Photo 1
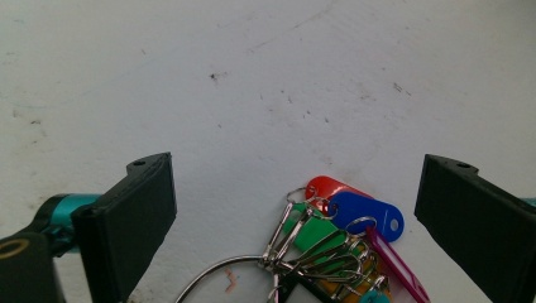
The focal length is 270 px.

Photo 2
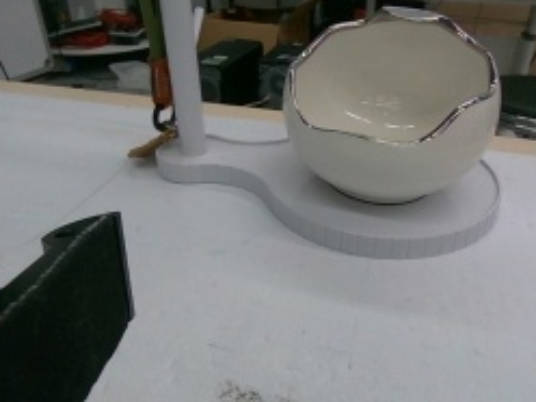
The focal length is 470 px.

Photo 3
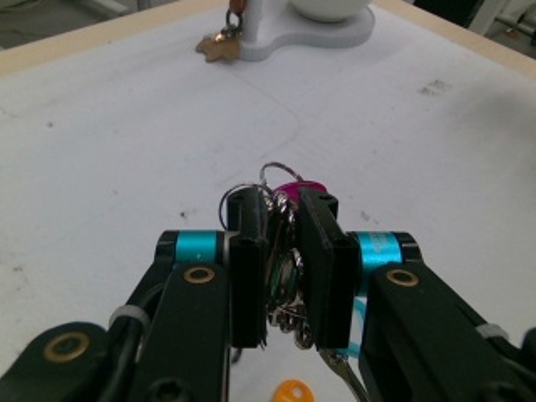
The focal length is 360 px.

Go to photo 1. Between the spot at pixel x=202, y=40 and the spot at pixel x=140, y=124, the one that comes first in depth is the spot at pixel x=140, y=124.
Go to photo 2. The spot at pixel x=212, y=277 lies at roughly 26 cm from the camera.
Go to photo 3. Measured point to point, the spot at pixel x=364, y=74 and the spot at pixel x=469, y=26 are 183 cm apart.
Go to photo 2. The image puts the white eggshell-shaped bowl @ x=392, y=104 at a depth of 32 cm.
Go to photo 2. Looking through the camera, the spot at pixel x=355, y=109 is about 33 cm away.
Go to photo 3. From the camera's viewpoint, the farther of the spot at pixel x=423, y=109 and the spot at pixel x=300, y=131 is the spot at pixel x=423, y=109.
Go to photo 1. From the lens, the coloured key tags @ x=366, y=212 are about 15 cm away.
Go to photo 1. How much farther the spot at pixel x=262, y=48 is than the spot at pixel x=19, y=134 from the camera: 6 cm.
